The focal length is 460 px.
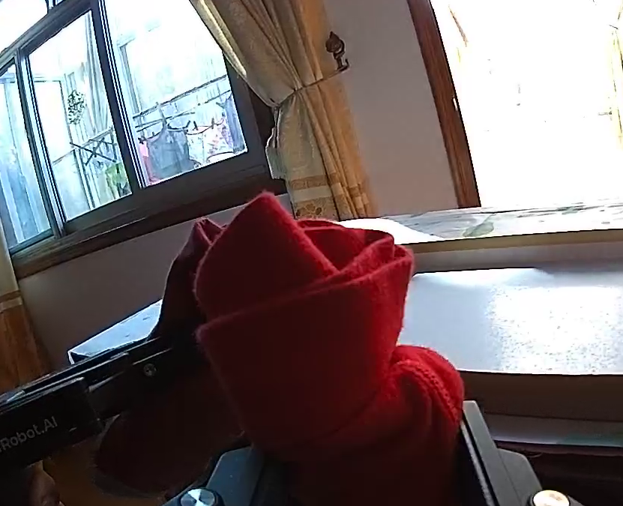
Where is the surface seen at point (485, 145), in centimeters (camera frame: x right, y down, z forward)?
(106.7, -68.9, 268.2)

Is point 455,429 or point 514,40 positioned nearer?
point 455,429

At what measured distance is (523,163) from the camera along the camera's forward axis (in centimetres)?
266.2

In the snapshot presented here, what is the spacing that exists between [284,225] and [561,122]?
3.032 m

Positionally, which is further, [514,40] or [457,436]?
[514,40]

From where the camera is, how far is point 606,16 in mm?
2204

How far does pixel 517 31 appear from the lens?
2467mm

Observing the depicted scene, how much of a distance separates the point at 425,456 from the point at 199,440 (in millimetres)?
104

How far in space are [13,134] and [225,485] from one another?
235.6 centimetres

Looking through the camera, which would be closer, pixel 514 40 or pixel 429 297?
pixel 429 297

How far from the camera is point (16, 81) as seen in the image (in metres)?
1.756

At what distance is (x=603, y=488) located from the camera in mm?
156

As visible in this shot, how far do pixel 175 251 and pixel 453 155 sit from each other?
0.994m

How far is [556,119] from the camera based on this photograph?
255.7 centimetres

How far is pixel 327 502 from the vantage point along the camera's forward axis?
101 millimetres

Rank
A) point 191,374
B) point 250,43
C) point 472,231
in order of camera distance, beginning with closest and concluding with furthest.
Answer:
1. point 191,374
2. point 472,231
3. point 250,43

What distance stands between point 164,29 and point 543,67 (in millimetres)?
2257

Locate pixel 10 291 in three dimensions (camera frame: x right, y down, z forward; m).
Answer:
(-1.423, 0.144, 1.818)

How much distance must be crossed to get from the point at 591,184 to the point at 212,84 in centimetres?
237.7

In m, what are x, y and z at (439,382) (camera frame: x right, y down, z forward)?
(0.031, 0.032, 0.106)

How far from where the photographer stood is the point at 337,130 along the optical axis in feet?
4.245

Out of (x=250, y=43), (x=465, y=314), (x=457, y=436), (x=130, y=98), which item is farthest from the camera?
(x=130, y=98)

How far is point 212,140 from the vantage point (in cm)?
157.1
